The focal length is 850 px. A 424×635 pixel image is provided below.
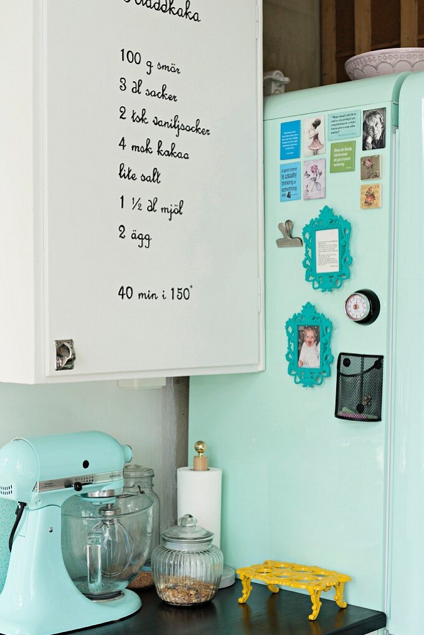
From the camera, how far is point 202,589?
1827 millimetres

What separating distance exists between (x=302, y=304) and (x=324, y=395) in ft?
0.71

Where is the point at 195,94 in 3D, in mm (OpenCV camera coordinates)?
(-36, -482, 1831)

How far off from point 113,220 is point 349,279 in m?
0.55

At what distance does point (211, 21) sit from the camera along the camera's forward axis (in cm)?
187

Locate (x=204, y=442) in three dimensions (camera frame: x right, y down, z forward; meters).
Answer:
(-0.02, 0.31, 2.08)

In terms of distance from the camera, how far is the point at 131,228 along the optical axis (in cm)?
169

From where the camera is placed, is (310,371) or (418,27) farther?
(418,27)

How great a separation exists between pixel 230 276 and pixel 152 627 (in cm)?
77

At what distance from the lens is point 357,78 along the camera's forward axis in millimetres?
2033

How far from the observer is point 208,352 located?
1861mm

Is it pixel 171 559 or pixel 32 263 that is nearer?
pixel 32 263

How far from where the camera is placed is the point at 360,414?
1805 mm

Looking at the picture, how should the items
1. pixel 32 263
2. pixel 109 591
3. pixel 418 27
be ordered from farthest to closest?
pixel 418 27, pixel 109 591, pixel 32 263

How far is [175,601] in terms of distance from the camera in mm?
1832

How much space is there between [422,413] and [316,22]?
61.4 inches

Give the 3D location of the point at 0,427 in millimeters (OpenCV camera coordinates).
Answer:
(-466, 242, 1859)

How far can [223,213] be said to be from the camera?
1900 millimetres

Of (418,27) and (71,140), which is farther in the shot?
(418,27)

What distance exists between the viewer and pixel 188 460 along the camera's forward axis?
2.18 meters

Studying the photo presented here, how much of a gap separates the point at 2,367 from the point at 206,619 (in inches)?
26.7

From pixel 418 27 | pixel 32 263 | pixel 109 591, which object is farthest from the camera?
pixel 418 27

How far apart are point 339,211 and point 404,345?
0.34 m
